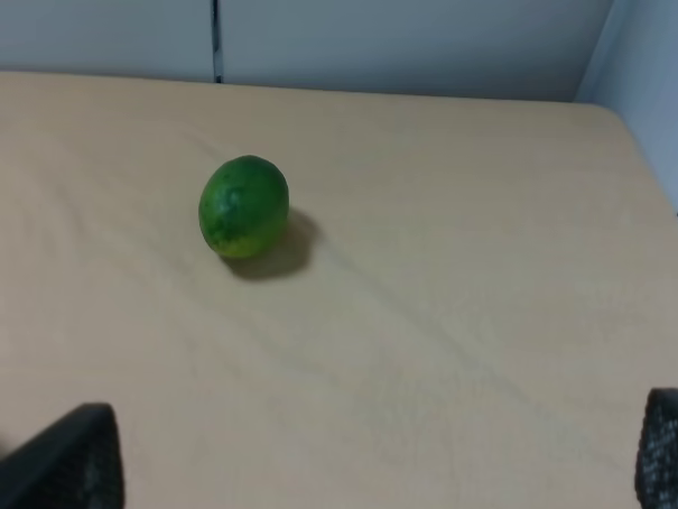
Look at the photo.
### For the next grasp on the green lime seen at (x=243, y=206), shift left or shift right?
left

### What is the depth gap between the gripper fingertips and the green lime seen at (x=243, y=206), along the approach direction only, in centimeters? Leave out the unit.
34

